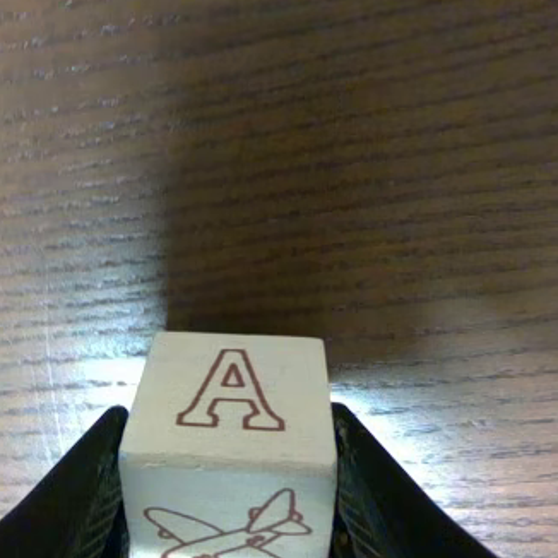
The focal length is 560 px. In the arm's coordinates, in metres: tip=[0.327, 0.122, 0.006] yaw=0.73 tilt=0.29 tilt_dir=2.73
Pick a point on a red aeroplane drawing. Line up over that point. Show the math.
Red aeroplane drawing: at (178, 524)
Spot straight below the gripper: (216, 453)
Error right in the picture ≈ -0.003 m
Error up in the picture ≈ -0.002 m
Picture right, in the arm's axes = (cos(yaw), sin(yaw)) = (cos(0.73), sin(0.73)) = (0.745, 0.667)
Picture up, in the arm's axes = (-sin(yaw), cos(yaw)) = (-0.667, 0.745)
Move = error right * picture right + error up * picture up = -0.003 * (0.745, 0.667) + (-0.002) * (-0.667, 0.745) = (-0.001, -0.003) m
Goal = tip + move = (0.327, 0.122) + (-0.001, -0.003) = (0.326, 0.119) m
Distance to move = sqrt((-0.001)^2 + (-0.003)^2) = 0.003 m
Lined up before moving (within 0.02 m)? 0.003 < 0.02, so yes
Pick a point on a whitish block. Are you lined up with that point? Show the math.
Whitish block: at (228, 449)
Spot straight below the gripper: (216, 453)
Error right in the picture ≈ 0.004 m
Error up in the picture ≈ 0.010 m
Picture right, in the arm's axes = (cos(yaw), sin(yaw)) = (cos(0.73), sin(0.73)) = (0.745, 0.667)
Picture up, in the arm's axes = (-sin(yaw), cos(yaw)) = (-0.667, 0.745)
Move = error right * picture right + error up * picture up = 0.004 * (0.745, 0.667) + 0.010 * (-0.667, 0.745) = (-0.004, 0.010) m
Goal = tip + move = (0.327, 0.122) + (-0.004, 0.010) = (0.323, 0.132) m
Distance to move = sqrt((-0.004)^2 + 0.010^2) = 0.011 m
Lined up (within 0.02 m)? 0.011 < 0.02, so yes
